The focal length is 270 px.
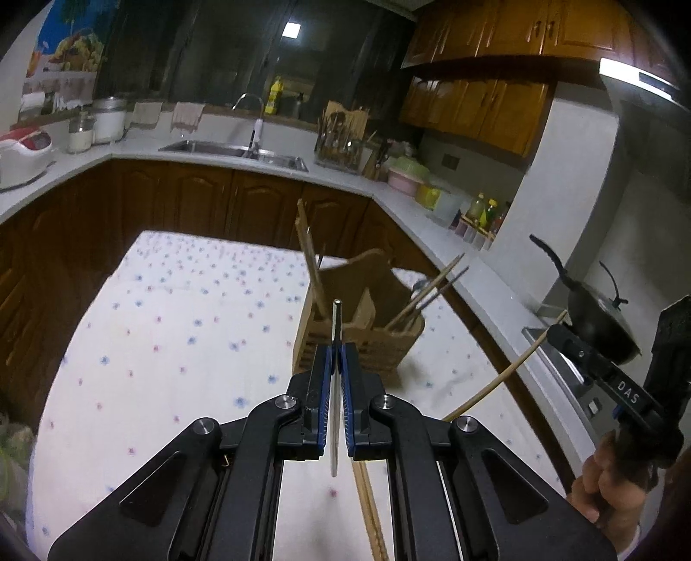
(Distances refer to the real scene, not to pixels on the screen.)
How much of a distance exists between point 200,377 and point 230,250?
0.338 metres

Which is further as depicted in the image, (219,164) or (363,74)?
(363,74)

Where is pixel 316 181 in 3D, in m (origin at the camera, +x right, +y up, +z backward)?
(-0.081, 0.503, -1.242)

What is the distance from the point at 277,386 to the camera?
1.103 ft

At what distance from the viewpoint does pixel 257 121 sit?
134.6 centimetres

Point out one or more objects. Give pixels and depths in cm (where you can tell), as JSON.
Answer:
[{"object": "counter", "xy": [488, 298], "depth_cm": 67.4}, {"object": "thin metal utensil", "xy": [335, 345]}, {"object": "flower-dotted tablecloth", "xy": [173, 328], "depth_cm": 34.7}, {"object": "wooden utensil holder", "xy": [359, 341]}]

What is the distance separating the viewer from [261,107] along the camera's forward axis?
140.5 cm

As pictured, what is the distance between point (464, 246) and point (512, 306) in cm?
42.9

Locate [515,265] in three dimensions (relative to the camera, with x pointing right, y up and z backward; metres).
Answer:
(0.676, 0.068, -0.822)

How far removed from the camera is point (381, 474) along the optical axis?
0.264m

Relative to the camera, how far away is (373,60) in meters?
1.440

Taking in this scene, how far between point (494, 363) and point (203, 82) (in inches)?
86.40

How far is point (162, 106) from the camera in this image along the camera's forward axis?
119.7 cm

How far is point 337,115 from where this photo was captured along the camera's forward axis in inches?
53.93

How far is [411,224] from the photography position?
3.376 feet

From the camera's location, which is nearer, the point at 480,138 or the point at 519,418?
the point at 519,418

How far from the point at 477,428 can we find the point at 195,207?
1407 mm
